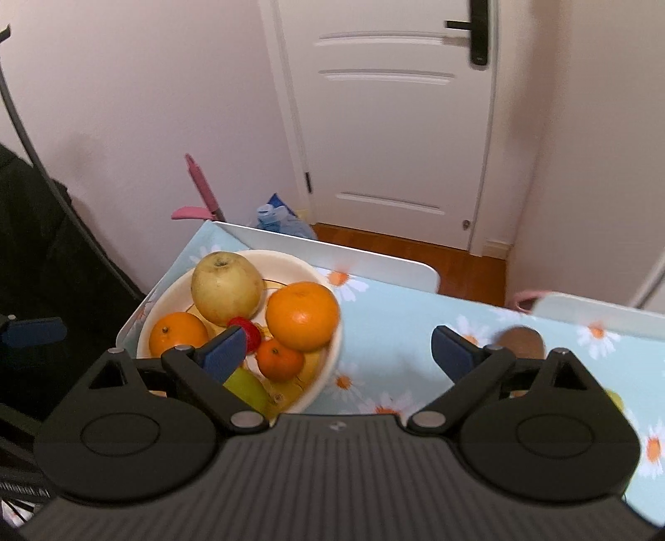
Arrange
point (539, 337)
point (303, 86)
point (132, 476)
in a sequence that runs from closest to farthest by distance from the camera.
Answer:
point (132, 476)
point (539, 337)
point (303, 86)

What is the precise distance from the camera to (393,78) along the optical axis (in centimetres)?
92.3

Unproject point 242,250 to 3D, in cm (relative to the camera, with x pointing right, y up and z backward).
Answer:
(-10.4, 1.2, -33.0)

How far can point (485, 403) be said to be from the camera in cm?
6.7

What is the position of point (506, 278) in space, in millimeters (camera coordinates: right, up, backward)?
(741, -72, -1212)

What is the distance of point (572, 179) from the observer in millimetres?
569

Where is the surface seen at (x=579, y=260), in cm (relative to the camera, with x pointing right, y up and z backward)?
(49.8, 0.3, -49.7)

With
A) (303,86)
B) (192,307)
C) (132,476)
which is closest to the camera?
(132,476)

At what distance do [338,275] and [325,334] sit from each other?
0.108 metres

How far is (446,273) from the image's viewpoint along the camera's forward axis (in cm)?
130.2

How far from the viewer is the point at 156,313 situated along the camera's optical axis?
0.928 ft

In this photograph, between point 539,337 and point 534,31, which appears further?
point 534,31

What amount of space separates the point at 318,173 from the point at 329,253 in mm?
1113

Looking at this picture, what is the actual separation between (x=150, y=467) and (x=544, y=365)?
0.100 m

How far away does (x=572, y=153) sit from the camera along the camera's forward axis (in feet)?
1.833

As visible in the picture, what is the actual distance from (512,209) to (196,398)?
1297 millimetres

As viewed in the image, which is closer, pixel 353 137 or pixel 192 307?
pixel 192 307

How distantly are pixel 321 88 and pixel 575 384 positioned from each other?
1.209 meters

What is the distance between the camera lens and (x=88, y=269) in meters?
0.453

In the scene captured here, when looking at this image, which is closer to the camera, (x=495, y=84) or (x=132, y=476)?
(x=132, y=476)

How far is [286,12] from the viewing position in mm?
849

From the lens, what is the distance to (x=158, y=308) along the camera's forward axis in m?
0.286

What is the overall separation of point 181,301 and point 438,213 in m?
1.160
